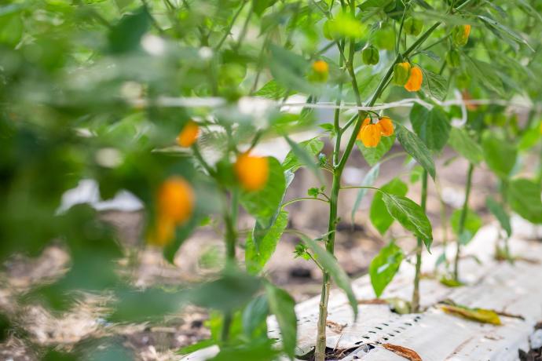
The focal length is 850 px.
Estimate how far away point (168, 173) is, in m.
0.859
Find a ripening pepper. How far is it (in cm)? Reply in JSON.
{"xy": [171, 209], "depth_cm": 81.5}
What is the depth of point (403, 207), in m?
1.254
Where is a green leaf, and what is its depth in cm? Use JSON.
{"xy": [333, 271], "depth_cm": 98.2}
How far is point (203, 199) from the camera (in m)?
0.844
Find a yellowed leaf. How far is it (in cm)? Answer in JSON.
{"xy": [473, 314], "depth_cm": 159.8}
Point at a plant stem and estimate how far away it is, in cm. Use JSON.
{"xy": [230, 254], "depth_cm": 97.7}
